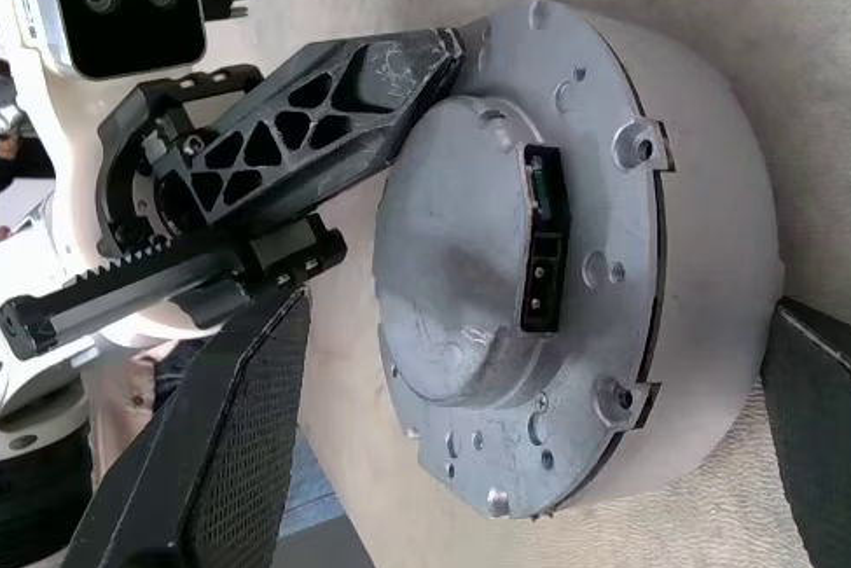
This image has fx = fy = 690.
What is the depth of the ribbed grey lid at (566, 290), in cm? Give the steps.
Actual size ≈ 8.1 cm
Edge pixels: (501, 518), (642, 31)
Apparent size = √((642 - 501)² + (518 - 31)²) = 507 px
Distance = focal length × actual size / apparent size = 690 × 8.1 / 507 = 11.0 cm
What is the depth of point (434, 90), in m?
0.129
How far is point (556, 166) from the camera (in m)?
0.102
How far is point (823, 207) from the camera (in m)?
0.101
